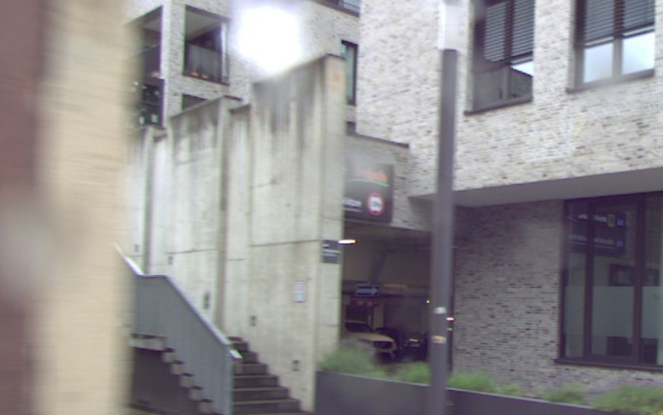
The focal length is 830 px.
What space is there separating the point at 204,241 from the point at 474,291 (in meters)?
7.03

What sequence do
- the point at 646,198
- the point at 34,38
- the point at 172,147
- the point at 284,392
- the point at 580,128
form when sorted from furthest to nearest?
the point at 172,147 > the point at 646,198 > the point at 580,128 > the point at 284,392 > the point at 34,38

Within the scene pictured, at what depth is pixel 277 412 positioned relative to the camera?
39.4ft

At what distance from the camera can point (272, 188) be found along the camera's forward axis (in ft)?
44.8

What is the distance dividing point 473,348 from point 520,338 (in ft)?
4.89

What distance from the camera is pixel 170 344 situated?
13.1 meters

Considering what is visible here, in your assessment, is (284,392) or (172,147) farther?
(172,147)

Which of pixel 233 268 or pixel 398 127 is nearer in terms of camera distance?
pixel 233 268

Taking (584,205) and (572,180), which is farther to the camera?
(584,205)

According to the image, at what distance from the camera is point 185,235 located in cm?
1650

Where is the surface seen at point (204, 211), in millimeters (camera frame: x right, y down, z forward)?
(-2270, 95, 15817)

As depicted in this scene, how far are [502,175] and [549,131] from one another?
137cm

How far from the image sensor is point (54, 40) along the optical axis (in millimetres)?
3278

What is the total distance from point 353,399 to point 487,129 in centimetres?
751

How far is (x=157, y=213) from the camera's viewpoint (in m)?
18.1

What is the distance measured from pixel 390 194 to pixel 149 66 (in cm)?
1493

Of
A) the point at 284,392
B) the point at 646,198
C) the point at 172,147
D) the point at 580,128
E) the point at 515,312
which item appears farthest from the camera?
the point at 515,312

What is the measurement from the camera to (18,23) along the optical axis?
126 inches

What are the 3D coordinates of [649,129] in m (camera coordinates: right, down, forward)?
(5.40, -1.30, 13.73)

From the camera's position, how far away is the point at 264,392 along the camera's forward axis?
12431mm

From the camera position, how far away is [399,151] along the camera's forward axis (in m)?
18.7

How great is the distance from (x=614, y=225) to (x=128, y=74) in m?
22.0

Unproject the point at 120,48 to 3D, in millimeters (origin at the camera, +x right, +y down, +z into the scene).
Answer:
(-785, -573, 3423)
